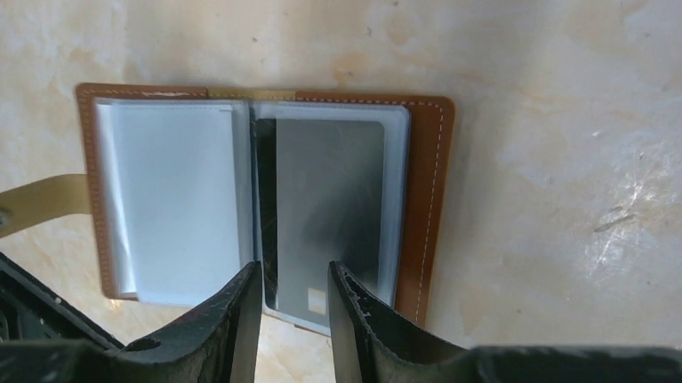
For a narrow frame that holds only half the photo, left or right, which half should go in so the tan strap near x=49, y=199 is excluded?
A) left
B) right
B)
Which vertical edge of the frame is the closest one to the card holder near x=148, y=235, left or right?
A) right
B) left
B)
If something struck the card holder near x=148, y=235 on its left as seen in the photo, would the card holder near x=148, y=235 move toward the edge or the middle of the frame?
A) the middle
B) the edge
A)
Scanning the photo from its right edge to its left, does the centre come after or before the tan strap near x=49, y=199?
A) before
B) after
A)
